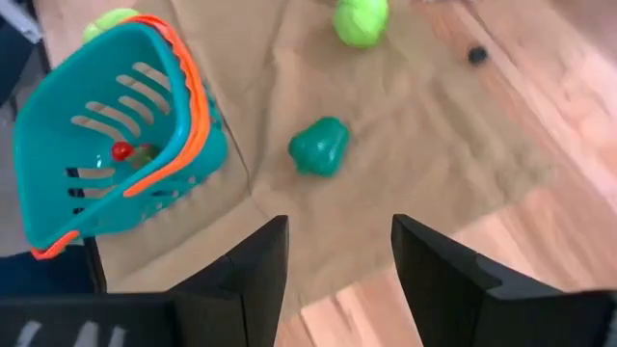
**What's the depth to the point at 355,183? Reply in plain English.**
The camera is separated from the point at 355,183 by 0.288 m.

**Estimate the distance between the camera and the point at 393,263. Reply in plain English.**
Along the camera's viewing axis, the point at 393,263 is 0.268 m out.

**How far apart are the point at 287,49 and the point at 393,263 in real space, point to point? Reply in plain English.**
The estimated distance from the point at 393,263 to the point at 287,49 is 0.237 m.

